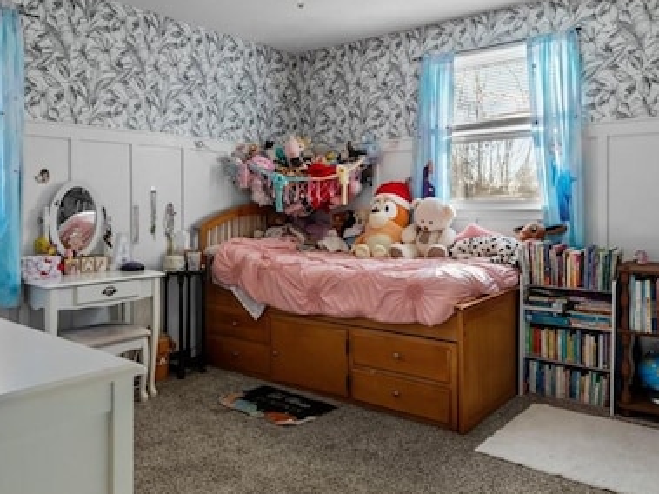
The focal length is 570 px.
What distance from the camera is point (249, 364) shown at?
3.90 m

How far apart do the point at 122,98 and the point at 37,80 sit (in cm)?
56

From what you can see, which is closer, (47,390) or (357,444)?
(47,390)

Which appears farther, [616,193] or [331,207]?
[331,207]

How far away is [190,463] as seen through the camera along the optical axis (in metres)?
2.60

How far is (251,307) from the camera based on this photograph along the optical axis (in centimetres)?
380

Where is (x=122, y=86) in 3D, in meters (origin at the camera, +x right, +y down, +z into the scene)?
(-1.38, -1.08, 3.71)

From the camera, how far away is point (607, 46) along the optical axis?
3.51m

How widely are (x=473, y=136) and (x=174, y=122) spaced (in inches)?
85.5

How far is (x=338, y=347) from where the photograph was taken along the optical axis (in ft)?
11.2

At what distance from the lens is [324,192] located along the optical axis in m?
4.33

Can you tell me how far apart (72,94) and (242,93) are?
4.85ft

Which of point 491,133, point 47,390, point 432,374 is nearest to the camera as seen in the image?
point 47,390

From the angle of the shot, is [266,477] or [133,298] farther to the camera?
[133,298]

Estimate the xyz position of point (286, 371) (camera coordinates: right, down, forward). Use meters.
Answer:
(-0.28, 0.79, 3.67)

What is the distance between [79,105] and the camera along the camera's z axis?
3.49 metres

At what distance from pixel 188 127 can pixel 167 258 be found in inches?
39.7

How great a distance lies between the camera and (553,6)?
3.68m

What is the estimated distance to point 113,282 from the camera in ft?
10.8

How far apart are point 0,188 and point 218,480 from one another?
197cm

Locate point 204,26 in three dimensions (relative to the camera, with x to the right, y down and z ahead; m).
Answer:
(-0.94, -1.66, 4.18)

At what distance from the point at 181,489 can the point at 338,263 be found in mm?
1659

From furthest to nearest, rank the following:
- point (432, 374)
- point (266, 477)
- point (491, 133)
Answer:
point (491, 133) → point (432, 374) → point (266, 477)
